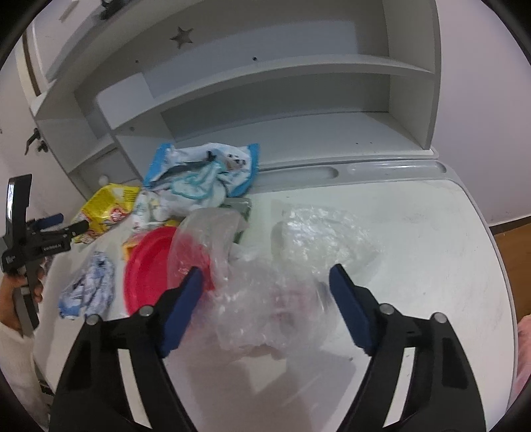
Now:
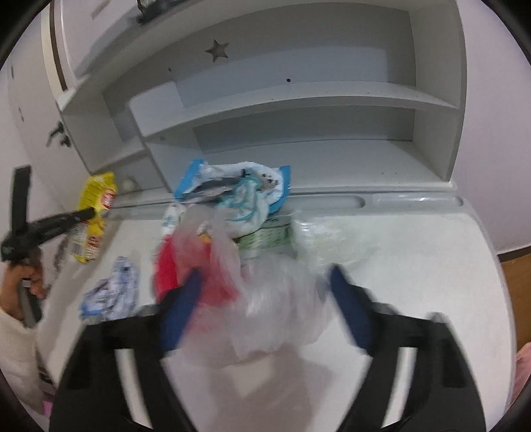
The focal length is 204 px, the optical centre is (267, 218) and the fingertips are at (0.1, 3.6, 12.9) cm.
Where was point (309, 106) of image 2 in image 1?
[274, 76]
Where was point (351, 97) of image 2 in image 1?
[318, 63]
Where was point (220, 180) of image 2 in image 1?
[186, 165]
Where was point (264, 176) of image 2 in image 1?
[231, 156]
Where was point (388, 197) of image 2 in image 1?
[364, 165]
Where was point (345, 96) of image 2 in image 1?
[312, 63]
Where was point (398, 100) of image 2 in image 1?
[371, 67]
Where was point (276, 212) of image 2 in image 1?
[245, 190]
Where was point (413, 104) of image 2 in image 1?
[387, 70]
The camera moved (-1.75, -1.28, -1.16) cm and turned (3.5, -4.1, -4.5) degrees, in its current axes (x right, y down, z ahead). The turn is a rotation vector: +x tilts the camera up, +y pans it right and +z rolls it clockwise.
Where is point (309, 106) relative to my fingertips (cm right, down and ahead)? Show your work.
Match in image 1: (274, 76)
Lens distortion: too large to triangulate
Estimated depth ~ 20.8 cm
Right of the camera ~ 4.9 cm
Down from the camera ~ -13.0 cm
Offset = (right, down, depth) - fingertips = (4.9, -13.0, 20.8) - (0.1, 3.6, 12.9) = (4.8, -16.6, 7.9) cm
Between the fingers? no
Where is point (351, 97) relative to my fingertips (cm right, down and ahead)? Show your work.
Match in image 1: (318, 63)
Lens distortion: too large to triangulate
Estimated depth ~ 18.8 cm
Right of the camera ~ 9.7 cm
Down from the camera ~ -13.8 cm
Offset = (right, down, depth) - fingertips = (9.7, -13.8, 18.8) - (0.1, 3.6, 12.9) = (9.6, -17.4, 5.9) cm
Between the fingers? no
